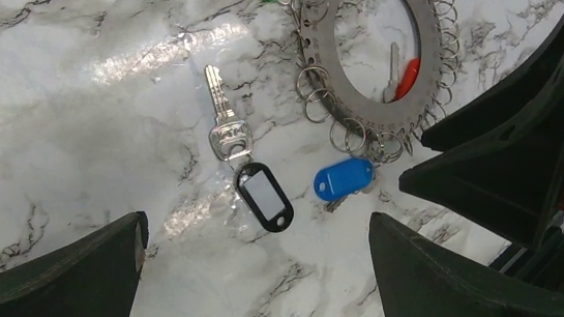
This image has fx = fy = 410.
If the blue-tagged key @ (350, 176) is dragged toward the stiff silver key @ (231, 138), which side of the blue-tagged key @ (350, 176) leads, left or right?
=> Left
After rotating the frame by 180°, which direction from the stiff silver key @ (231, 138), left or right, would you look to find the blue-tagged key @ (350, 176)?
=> Left
